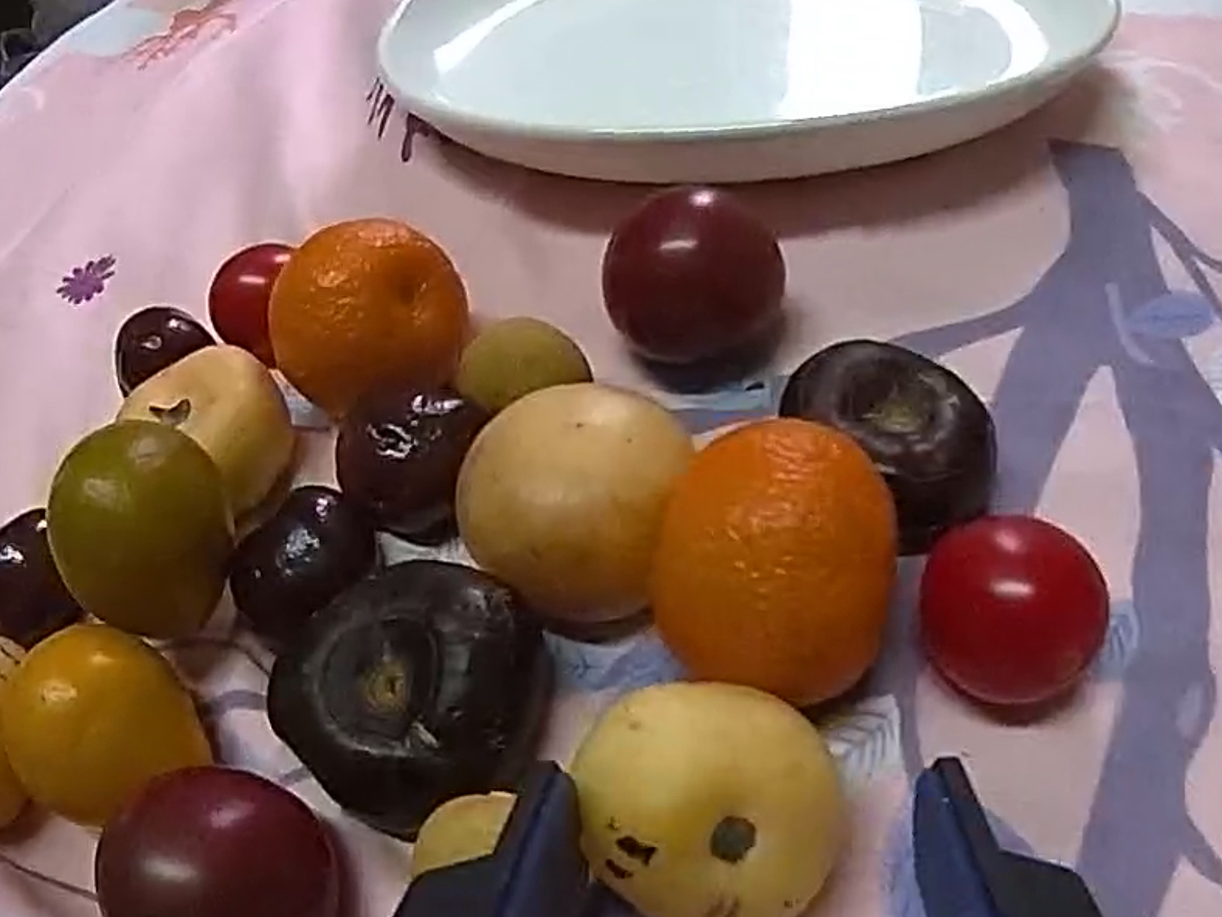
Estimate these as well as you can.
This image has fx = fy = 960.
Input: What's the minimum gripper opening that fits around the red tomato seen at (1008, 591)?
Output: 3.1 centimeters
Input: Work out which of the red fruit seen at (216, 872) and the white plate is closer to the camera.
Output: the red fruit
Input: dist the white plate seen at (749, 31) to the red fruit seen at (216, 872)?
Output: 31.7 centimeters
